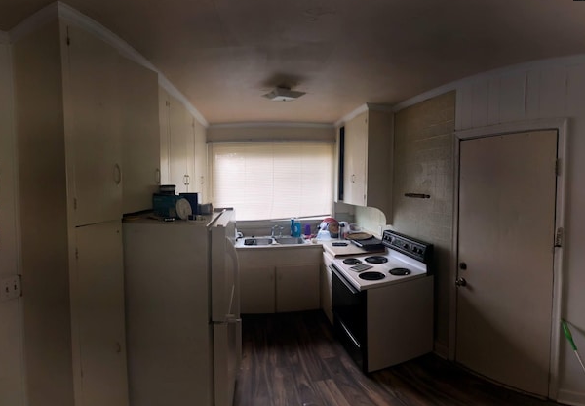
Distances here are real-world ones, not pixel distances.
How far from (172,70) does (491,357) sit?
10.5 ft

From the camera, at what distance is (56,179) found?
1.17m

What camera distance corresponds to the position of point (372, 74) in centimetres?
204

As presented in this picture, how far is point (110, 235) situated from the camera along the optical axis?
1397 millimetres

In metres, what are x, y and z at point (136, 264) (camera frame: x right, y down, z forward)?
(-0.87, 0.35, 1.50)

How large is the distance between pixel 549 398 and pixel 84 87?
3.35 meters

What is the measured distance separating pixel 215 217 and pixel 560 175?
2.31 m

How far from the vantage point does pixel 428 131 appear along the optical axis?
251 cm

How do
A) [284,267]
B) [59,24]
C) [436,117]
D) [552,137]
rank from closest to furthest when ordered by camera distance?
[59,24], [552,137], [436,117], [284,267]

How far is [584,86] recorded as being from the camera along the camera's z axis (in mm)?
1723

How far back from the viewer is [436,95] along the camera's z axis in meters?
2.41

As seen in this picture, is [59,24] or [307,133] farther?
[307,133]

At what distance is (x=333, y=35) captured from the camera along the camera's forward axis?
4.78 feet

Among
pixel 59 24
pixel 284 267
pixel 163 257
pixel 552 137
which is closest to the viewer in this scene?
pixel 59 24

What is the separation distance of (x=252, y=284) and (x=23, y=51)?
265 cm

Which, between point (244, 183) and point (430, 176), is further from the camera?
point (244, 183)

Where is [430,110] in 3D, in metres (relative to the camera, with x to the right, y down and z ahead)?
(1.27, -0.85, 2.48)

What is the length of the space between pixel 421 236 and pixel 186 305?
2157 millimetres

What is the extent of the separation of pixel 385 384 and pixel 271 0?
2.57m

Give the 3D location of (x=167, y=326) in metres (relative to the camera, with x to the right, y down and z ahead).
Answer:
(-0.71, 0.69, 1.51)

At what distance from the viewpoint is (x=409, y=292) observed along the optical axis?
228 centimetres

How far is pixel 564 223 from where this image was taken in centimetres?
179

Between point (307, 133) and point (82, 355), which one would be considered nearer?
point (82, 355)
